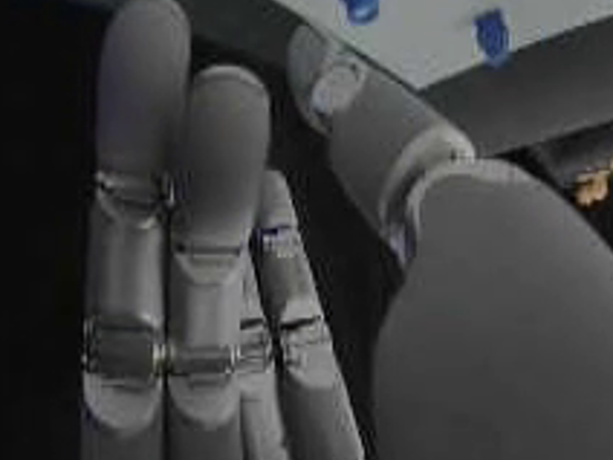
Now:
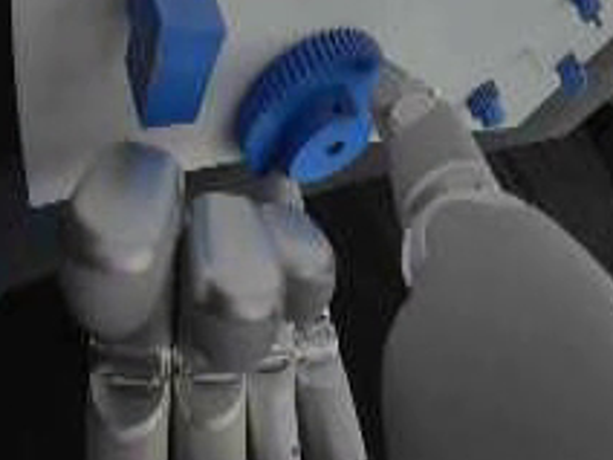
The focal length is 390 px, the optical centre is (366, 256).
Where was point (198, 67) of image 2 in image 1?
moved
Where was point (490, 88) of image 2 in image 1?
out of view
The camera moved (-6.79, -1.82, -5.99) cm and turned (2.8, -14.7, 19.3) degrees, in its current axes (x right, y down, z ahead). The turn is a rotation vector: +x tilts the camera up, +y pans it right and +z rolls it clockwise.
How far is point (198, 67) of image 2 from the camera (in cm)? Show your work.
In image 1: it moved, so can't triangulate
Estimated depth ≈ 6.2 cm
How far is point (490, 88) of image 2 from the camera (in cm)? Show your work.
In image 1: out of view, so can't triangulate
Estimated depth ≈ 22.1 cm
